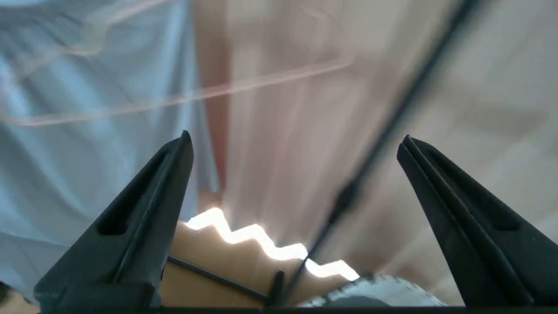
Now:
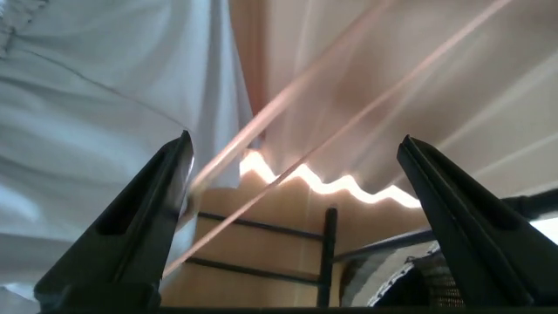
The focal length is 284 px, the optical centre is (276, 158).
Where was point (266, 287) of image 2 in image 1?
out of view
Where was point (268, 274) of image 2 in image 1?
out of view
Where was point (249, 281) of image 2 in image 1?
out of view
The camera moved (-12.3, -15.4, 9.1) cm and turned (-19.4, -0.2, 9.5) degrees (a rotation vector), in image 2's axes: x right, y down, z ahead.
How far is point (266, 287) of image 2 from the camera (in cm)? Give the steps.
Same point in image 1: out of view, so can't triangulate
Depth by eye ≈ 94.8 cm
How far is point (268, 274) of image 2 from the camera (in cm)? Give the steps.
Same point in image 1: out of view, so can't triangulate
Depth by eye ≈ 95.5 cm
